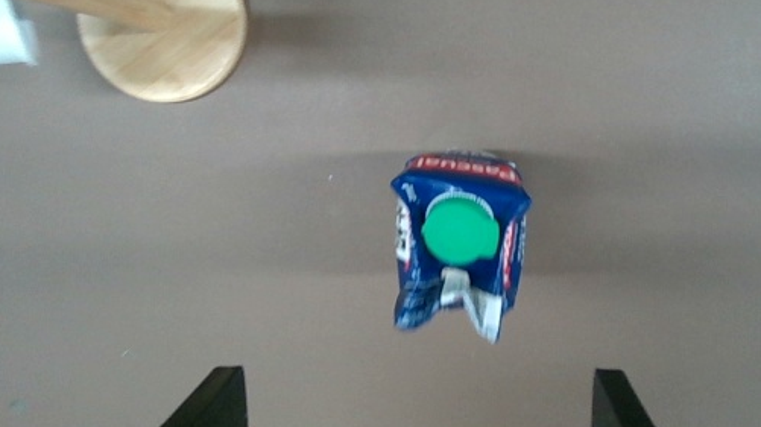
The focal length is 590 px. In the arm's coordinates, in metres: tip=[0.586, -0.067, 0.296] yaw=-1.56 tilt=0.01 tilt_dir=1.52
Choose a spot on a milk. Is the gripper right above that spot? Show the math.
Milk: at (462, 233)
Going straight down, the gripper lands at: (436, 292)
Offset right in the image ~ 0.012 m
Offset up in the image ~ 0.028 m
Image right, in the arm's axes = (cos(yaw), sin(yaw)) = (cos(-1.56), sin(-1.56)) = (0.011, -1.000)
Image up, in the arm's axes = (-sin(yaw), cos(yaw)) = (1.000, 0.011)
Move = offset right * image right + offset up * image up = 0.012 * (0.011, -1.000) + 0.028 * (1.000, 0.011) = (0.028, -0.012) m
Goal = tip + move = (0.586, -0.067) + (0.028, -0.012) = (0.614, -0.079) m
Length of the move = sqrt(0.028**2 + (-0.012)**2) = 0.030 m
Lined up (within 0.02 m)? 0.030 >= 0.02, so no
